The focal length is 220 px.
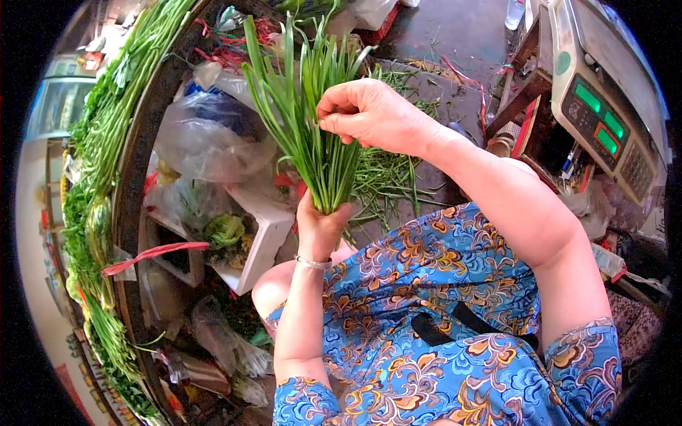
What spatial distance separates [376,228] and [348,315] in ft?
1.378

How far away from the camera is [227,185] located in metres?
0.708

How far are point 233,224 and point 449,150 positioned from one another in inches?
30.19

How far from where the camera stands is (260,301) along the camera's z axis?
1.200 ft

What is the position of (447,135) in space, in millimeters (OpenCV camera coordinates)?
(89, -71, 174)

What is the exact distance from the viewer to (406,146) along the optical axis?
186 millimetres

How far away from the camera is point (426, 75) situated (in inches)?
24.91

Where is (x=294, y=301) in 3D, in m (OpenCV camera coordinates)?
(-0.085, 0.137, 0.313)

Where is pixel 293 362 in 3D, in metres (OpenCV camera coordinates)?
(-0.091, 0.243, 0.288)

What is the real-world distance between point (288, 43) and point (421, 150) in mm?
198

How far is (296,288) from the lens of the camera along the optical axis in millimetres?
312

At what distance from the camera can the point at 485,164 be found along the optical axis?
0.171 meters

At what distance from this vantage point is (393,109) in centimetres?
17.7

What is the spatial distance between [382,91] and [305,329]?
341mm

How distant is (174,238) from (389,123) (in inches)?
65.70

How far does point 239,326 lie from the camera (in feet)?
3.129

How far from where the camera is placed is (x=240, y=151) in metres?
0.629

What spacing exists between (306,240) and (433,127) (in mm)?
221
